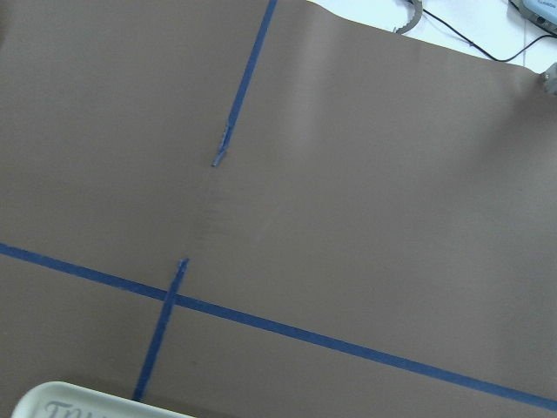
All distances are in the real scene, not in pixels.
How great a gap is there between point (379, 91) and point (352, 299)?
9.98 inches

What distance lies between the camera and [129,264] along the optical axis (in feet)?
1.306

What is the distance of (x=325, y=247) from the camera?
16.64 inches

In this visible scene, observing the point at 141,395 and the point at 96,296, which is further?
the point at 96,296

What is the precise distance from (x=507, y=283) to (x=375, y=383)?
180 mm

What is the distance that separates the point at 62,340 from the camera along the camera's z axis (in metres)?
0.370

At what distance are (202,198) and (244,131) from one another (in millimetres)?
93

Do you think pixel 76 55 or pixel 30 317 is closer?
pixel 30 317

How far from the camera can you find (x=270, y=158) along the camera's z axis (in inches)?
17.73

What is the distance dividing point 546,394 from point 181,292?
371 millimetres

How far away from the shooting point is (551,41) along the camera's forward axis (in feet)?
2.186

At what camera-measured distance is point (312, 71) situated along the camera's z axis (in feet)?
1.619

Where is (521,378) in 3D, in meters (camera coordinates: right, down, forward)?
(0.240, 0.165, 0.398)

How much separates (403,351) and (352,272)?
9.0cm

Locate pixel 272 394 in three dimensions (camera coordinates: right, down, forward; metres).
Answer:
(-0.006, 0.168, 0.372)

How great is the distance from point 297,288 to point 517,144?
1.059ft

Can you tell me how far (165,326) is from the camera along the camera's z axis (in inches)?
15.06

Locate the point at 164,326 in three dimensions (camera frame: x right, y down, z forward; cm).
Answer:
(-10.8, 10.8, 38.2)

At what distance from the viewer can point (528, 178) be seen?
18.63 inches

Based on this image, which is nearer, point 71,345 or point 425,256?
point 71,345

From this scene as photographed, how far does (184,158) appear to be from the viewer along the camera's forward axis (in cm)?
44.0

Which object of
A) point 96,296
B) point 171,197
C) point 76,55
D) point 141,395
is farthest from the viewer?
point 76,55

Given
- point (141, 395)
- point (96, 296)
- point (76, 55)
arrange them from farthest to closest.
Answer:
1. point (76, 55)
2. point (96, 296)
3. point (141, 395)
